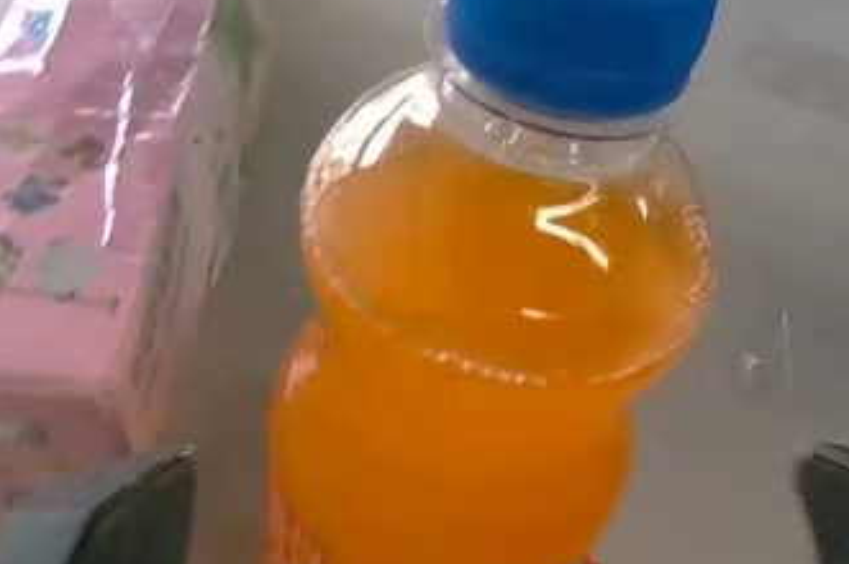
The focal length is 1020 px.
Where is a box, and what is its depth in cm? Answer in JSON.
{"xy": [19, 334], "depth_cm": 17.2}
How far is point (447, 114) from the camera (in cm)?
10.8
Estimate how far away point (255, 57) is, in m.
0.287
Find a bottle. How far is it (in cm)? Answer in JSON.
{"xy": [509, 249], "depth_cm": 11.3}
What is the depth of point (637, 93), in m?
0.099
